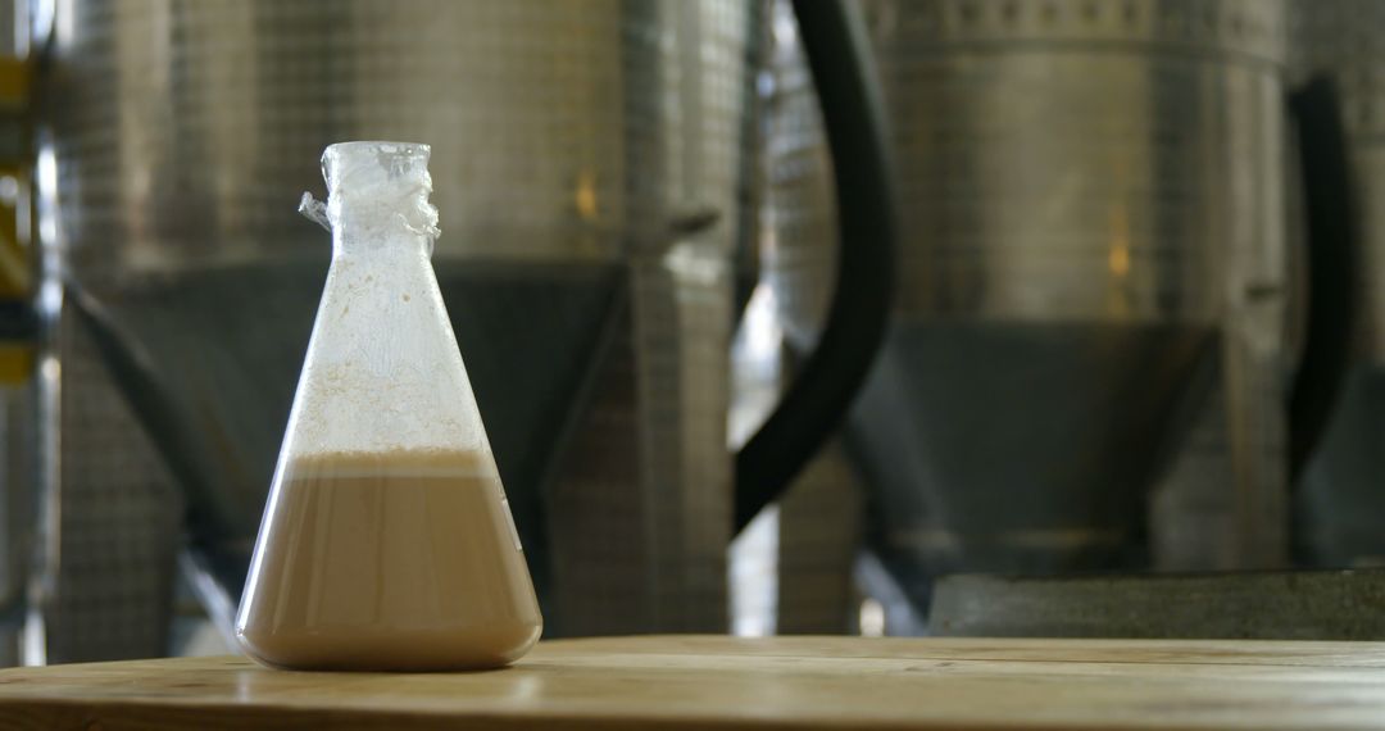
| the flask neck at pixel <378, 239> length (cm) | 4 |
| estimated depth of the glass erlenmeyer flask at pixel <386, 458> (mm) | 1365 |
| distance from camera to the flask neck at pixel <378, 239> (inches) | 55 |
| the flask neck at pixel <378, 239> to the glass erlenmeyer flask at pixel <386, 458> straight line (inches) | 4 |
